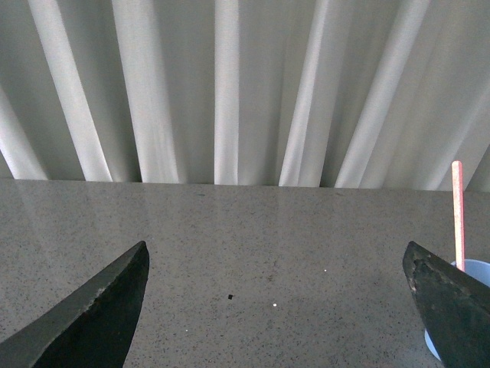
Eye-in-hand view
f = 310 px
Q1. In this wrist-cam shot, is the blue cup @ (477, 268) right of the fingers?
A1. Yes

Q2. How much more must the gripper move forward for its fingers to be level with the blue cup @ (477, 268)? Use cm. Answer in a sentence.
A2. The remaining forward travel before the fingers are even with the blue cup @ (477, 268) is 16.0 centimetres.

